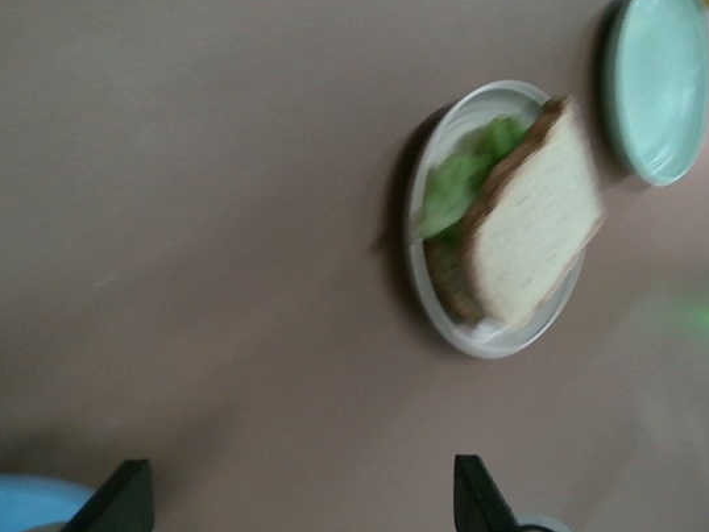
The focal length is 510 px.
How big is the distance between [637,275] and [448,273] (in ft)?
1.08

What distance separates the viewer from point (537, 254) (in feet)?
1.23

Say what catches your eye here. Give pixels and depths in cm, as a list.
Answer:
- sandwich (526, 225): 35.7 cm

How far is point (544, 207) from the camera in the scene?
0.37 m

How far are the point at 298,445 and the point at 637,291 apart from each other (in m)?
0.43

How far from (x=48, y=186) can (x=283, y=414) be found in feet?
0.58

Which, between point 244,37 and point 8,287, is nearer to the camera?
point 8,287

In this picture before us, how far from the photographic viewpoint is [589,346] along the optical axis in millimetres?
512

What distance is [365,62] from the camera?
1.066ft

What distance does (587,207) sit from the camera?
0.40 m

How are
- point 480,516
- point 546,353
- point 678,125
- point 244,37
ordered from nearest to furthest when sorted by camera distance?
point 480,516, point 244,37, point 546,353, point 678,125

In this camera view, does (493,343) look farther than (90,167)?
Yes

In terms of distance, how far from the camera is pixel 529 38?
0.42m

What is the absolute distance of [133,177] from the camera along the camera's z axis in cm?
24.6

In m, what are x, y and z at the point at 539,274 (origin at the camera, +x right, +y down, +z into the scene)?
(0.136, 0.007, 0.379)

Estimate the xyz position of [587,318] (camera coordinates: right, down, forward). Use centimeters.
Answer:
(22.8, 5.1, 50.5)

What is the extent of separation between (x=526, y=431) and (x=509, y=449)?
27 millimetres

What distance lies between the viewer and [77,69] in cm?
22.8
